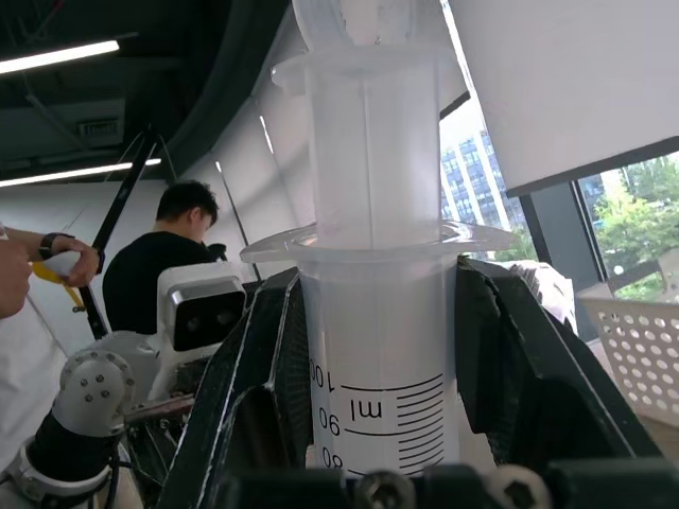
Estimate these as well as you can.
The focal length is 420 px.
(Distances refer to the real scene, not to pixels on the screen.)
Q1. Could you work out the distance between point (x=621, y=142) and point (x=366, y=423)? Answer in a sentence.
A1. Measured in 3D, the distance from point (x=621, y=142) to point (x=366, y=423) is 962 millimeters.

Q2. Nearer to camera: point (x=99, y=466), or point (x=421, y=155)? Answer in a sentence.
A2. For point (x=99, y=466) versus point (x=421, y=155), closer to the camera is point (x=421, y=155).

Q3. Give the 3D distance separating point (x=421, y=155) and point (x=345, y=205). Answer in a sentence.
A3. Going straight from point (x=421, y=155) to point (x=345, y=205) covers 17 millimeters.

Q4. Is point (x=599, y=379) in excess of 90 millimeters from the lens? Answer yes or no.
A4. no

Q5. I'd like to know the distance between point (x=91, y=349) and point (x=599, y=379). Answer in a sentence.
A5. Point (x=599, y=379) lies at a distance from point (x=91, y=349) of about 319 millimeters.

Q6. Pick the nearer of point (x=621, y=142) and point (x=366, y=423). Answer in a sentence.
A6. Looking at point (x=621, y=142) and point (x=366, y=423), the camera sits closer to point (x=366, y=423).

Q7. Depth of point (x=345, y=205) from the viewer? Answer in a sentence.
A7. From the lens, point (x=345, y=205) is about 80 millimeters away.

